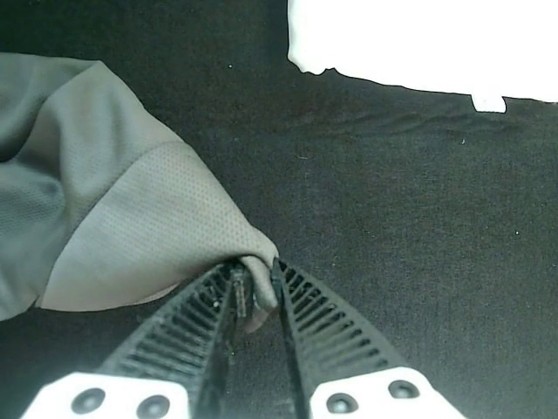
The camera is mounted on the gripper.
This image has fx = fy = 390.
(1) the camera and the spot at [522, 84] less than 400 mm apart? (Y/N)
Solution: Y
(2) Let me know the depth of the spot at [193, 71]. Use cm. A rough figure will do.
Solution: 21 cm
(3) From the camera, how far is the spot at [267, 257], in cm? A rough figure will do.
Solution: 13 cm
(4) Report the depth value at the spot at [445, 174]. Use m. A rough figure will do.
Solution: 0.23 m
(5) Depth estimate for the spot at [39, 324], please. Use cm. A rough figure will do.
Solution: 20 cm
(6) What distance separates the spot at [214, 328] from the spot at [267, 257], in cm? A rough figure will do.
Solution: 4 cm
